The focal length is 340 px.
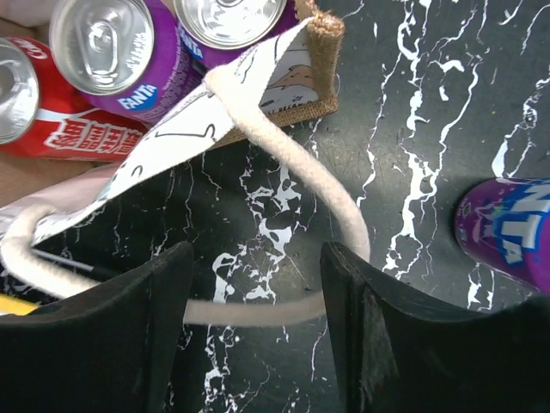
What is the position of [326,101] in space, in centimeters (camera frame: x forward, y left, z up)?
(25.2, -3.8, 8.0)

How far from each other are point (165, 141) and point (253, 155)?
0.441ft

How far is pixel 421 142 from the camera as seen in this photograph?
0.252 metres

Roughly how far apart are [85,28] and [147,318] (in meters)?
0.147

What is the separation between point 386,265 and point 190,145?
19.0 centimetres

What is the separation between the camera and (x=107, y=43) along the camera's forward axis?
0.161 metres

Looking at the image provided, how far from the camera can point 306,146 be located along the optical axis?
265 millimetres

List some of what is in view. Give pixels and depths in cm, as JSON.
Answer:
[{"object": "table", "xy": [412, 224], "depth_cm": 25.8}, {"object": "cream handle", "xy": [308, 171], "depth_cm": 13.8}, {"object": "red can", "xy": [34, 112], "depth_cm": 17.2}]

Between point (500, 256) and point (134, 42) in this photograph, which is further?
point (500, 256)

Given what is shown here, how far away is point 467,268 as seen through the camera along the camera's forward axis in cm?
25.5

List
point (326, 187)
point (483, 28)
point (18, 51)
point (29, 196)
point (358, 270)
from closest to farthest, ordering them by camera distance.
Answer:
point (358, 270) < point (326, 187) < point (18, 51) < point (29, 196) < point (483, 28)

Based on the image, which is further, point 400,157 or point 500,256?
point 400,157

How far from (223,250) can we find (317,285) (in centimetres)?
8.2

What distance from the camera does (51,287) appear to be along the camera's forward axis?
0.140m

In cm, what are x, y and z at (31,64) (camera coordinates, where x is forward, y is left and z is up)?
(16.9, 12.3, 7.3)

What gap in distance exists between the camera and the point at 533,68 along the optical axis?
0.778ft

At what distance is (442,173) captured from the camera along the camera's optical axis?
0.252 m

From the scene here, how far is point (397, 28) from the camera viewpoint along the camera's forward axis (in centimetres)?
24.8
